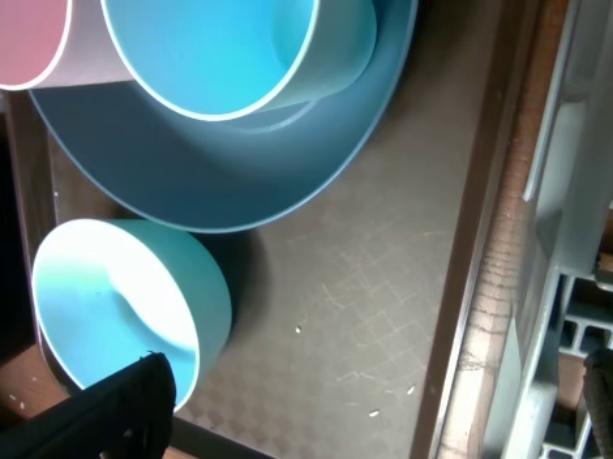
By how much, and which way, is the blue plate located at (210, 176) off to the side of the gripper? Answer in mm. 85 millimeters left
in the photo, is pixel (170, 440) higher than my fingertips no
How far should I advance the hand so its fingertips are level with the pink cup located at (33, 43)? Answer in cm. 10.7 centimeters
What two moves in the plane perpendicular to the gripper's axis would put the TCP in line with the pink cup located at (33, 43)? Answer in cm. 13.3 centimeters left / 7.0 centimeters up
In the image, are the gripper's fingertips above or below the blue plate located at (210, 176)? below
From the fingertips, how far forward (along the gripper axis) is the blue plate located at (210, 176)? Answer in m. 0.141 meters
